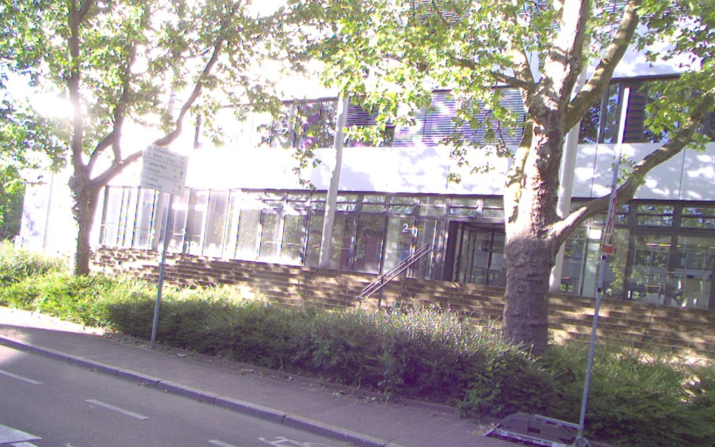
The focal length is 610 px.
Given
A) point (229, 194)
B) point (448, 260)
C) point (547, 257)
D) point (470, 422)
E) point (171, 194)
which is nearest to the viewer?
point (470, 422)

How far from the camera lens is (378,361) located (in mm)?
9037

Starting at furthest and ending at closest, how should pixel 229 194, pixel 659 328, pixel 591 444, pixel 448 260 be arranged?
pixel 229 194, pixel 448 260, pixel 659 328, pixel 591 444

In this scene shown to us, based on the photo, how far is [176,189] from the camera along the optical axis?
1136 centimetres

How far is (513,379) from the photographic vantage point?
7.97 m

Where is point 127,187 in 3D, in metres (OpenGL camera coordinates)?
(-12.03, 1.77, -32.08)

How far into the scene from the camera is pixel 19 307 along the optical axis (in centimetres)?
1351

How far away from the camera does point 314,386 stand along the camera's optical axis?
30.6 ft

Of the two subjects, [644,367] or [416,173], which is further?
[416,173]

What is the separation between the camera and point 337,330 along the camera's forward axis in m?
9.50

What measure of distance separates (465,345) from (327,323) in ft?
7.28

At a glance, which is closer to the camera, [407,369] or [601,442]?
[601,442]

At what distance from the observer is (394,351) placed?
8.82 m

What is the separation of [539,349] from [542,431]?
164 cm

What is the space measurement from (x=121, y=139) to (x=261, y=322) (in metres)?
7.54

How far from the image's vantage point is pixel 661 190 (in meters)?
19.3

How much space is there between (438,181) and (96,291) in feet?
44.1

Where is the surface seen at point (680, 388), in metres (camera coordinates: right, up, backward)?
(4.18, -2.05, -7.93)

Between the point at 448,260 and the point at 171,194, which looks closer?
the point at 171,194

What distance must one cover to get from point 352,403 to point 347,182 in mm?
17062

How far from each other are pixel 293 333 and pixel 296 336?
5.8 inches

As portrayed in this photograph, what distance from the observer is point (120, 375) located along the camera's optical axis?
8708 millimetres

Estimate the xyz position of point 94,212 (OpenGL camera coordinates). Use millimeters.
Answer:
(-6115, 247, -14194)
